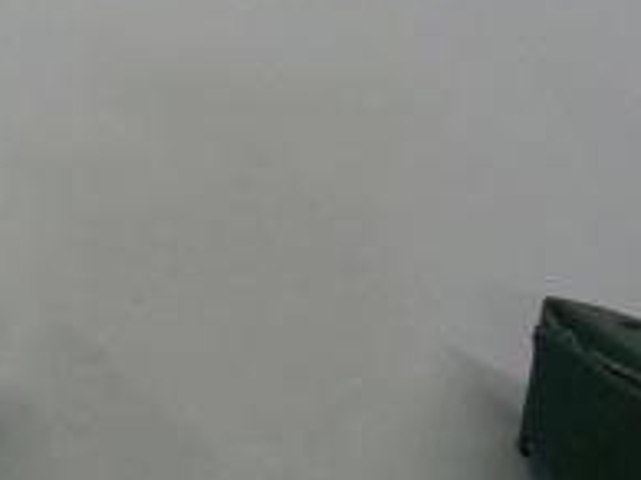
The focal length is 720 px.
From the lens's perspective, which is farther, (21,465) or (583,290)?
(583,290)

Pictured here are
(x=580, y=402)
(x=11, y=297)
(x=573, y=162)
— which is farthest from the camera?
(x=573, y=162)

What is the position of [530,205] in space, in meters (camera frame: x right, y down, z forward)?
(0.035, -0.006, 0.132)

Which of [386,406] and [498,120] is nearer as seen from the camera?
[386,406]

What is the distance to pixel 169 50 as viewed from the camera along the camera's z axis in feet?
0.458

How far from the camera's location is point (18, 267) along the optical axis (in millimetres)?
110

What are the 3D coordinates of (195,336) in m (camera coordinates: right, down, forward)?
(-0.019, 0.015, 0.108)

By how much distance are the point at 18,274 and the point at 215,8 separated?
0.070 metres

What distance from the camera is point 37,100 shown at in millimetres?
128

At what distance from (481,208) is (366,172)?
0.067 feet

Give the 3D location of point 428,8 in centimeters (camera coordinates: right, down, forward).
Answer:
(2.1, -4.7, 15.6)

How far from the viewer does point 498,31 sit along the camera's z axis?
0.507ft

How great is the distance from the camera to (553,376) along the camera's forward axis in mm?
89

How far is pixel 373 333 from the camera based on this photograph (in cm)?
11.4

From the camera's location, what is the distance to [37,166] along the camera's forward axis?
0.120 metres

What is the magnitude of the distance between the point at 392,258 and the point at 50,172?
60 millimetres

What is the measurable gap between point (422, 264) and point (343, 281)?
0.045 ft

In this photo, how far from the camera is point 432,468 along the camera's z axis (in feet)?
0.340

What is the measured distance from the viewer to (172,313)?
4.32 inches

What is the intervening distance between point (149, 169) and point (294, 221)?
0.027 meters

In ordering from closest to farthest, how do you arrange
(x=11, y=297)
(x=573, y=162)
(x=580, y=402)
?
(x=580, y=402) → (x=11, y=297) → (x=573, y=162)

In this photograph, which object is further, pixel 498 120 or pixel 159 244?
pixel 498 120

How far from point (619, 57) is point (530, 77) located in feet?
0.064
